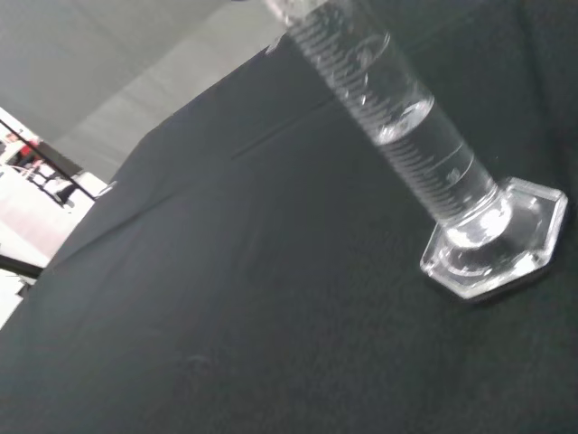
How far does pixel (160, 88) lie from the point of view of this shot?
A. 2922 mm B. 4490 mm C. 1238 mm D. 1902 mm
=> D
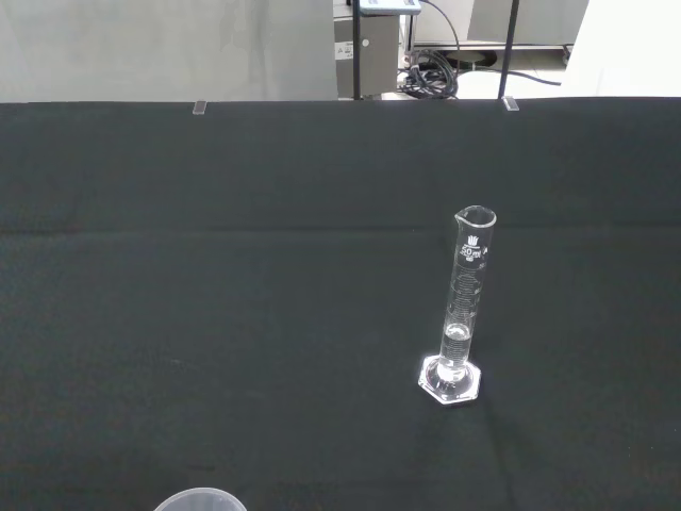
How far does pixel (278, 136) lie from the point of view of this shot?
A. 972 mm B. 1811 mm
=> A
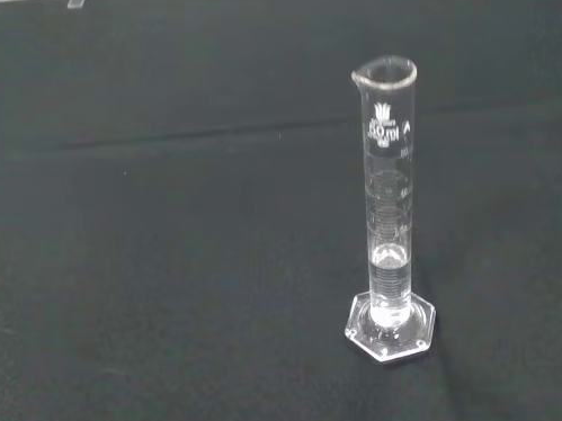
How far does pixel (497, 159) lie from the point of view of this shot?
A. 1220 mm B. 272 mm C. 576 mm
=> C
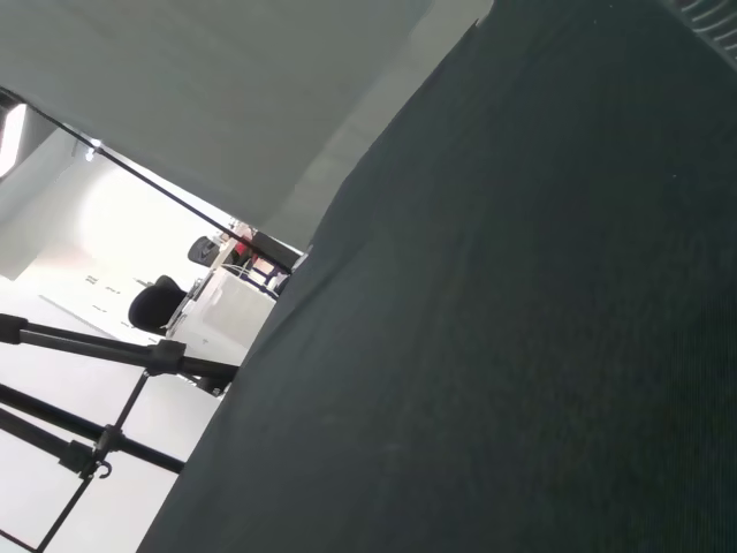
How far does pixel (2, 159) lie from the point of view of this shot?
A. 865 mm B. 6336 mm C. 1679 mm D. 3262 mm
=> B
